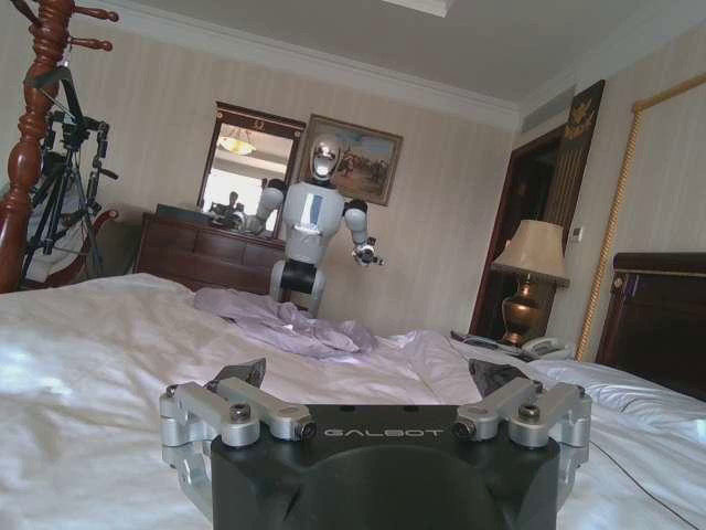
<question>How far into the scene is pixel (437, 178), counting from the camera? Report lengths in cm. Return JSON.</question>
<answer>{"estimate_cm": 372.0}</answer>
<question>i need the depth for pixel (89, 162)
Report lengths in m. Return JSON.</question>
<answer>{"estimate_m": 3.520}</answer>
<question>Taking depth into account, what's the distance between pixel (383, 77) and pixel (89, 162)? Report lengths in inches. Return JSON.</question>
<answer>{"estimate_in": 99.9}</answer>
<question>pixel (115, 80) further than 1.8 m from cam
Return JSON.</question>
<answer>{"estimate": true}</answer>
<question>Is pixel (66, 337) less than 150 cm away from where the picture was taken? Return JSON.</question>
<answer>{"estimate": true}</answer>
